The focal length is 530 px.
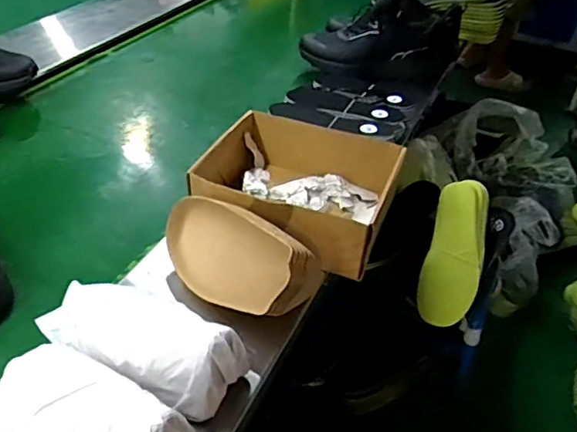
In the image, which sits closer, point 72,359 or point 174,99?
point 72,359

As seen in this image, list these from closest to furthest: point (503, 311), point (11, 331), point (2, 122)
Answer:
point (11, 331) < point (2, 122) < point (503, 311)

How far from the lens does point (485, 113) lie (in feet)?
5.971

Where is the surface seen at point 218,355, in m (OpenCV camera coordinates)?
(-0.068, 0.134, 0.508)

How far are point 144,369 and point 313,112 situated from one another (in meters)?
0.546

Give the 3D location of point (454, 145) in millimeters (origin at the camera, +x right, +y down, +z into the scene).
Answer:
(559, -240, 1844)

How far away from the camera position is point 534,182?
1.753 m

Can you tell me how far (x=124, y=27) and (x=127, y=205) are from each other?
715 mm

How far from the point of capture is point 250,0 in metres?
1.907

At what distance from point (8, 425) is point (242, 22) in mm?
1455

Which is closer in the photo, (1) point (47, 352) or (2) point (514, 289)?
(1) point (47, 352)

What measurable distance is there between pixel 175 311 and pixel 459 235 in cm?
64.0

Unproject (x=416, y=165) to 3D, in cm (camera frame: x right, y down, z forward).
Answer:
(39.9, -15.9, 170.0)

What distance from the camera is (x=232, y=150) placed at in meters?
0.834

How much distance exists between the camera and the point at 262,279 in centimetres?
67.0

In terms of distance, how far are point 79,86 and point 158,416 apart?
3.067 feet

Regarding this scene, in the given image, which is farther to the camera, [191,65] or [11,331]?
[191,65]

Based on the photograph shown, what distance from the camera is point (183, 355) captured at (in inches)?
20.16

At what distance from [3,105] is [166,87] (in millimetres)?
341

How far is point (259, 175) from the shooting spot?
2.859 feet

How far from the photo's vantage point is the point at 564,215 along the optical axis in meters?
1.790

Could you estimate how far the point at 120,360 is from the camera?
0.537m

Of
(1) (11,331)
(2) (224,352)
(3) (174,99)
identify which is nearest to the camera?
(2) (224,352)
